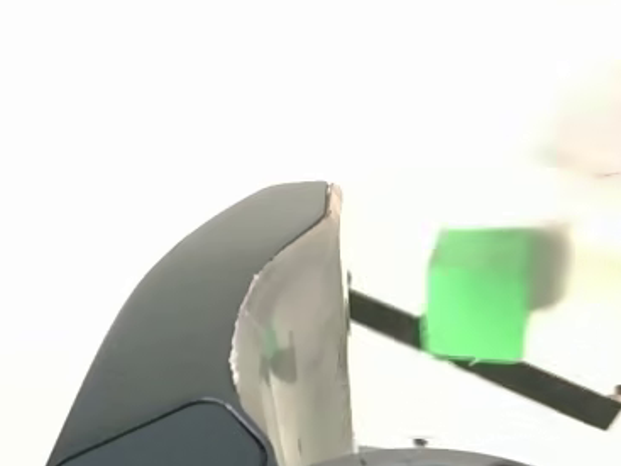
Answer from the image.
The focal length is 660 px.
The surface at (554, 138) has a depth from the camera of 25 centimetres.
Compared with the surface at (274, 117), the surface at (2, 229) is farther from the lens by 8 centimetres.
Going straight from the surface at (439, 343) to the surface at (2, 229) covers 25 centimetres.
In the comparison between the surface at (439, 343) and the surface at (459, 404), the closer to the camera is the surface at (439, 343).
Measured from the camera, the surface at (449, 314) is 26 centimetres away.
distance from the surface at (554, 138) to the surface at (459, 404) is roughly 14 centimetres
